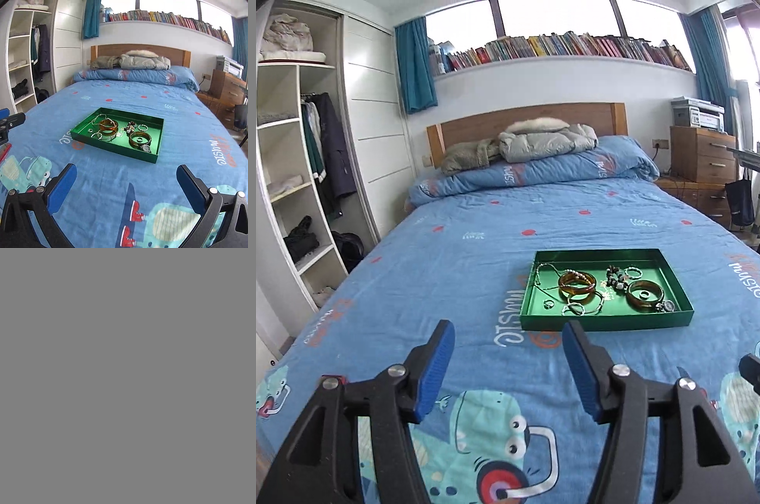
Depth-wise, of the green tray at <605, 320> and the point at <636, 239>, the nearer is the green tray at <605, 320>.
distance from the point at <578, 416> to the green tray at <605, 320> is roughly 153 mm
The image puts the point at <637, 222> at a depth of 698 mm.
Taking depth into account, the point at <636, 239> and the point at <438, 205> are 1008 mm apart.
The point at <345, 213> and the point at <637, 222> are 1637 mm apart.
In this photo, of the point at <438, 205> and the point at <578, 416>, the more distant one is the point at <438, 205>.
